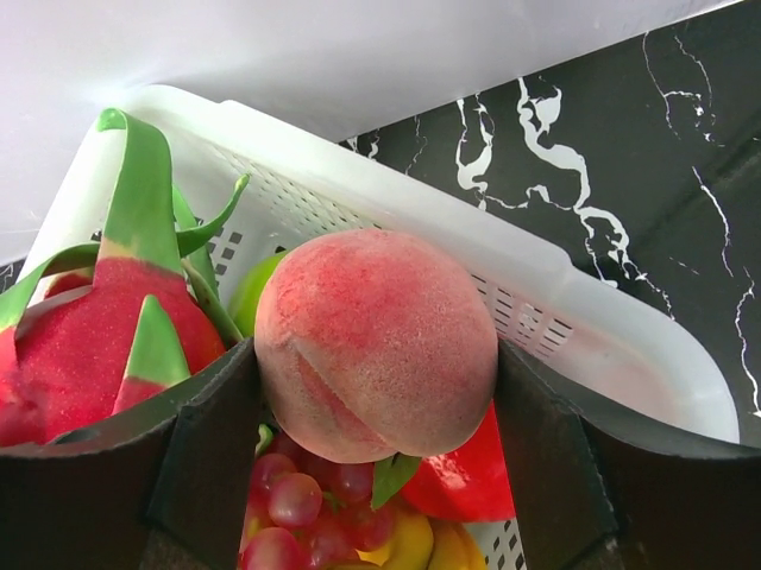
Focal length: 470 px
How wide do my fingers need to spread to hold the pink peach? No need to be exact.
Something like 65 mm.
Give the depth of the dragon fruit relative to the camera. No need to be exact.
Roughly 142 mm.
